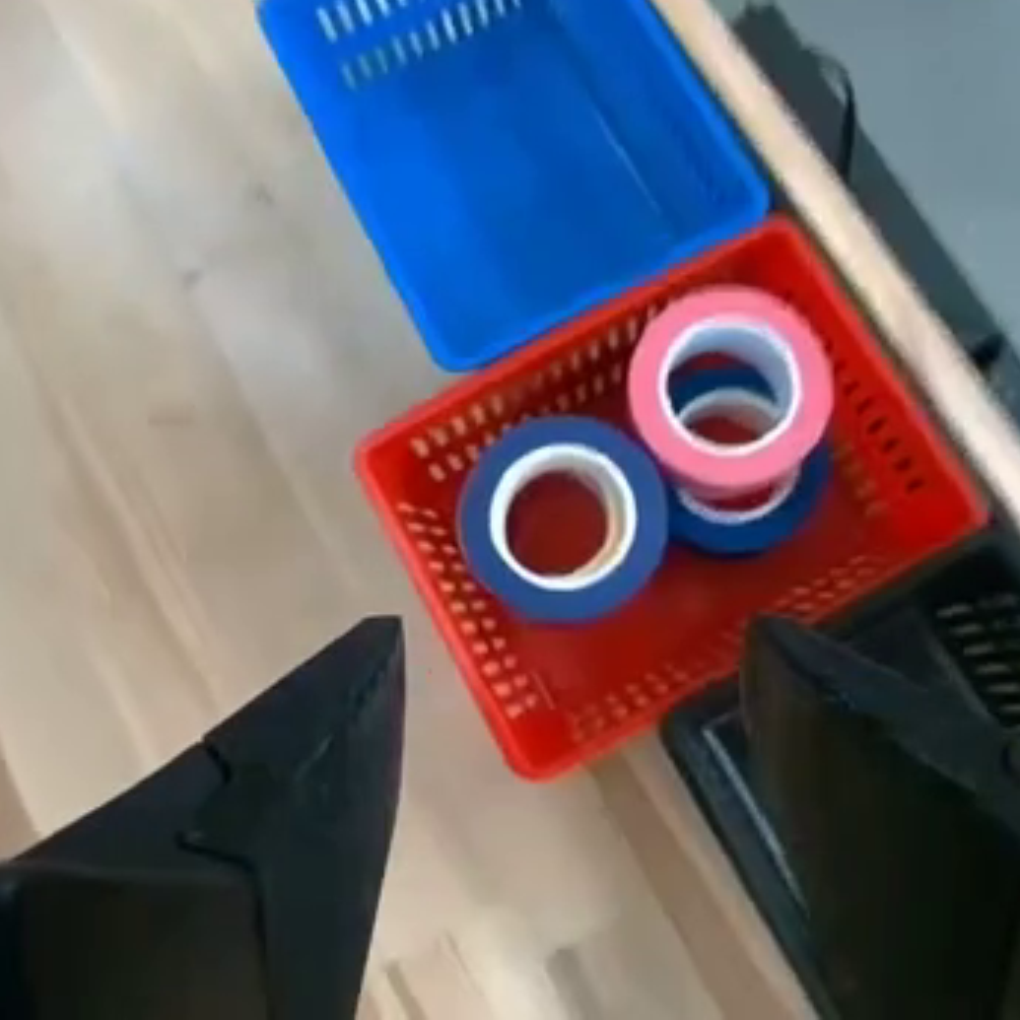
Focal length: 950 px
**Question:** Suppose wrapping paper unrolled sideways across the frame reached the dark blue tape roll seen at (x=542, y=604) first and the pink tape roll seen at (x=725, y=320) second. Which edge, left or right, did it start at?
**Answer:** Left.

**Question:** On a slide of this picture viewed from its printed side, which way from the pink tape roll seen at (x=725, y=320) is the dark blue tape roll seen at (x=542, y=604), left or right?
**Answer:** Left.

